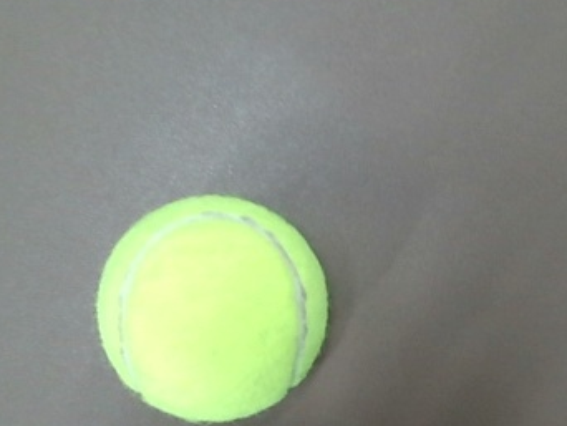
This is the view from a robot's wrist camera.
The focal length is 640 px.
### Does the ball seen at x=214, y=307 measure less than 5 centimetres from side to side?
no

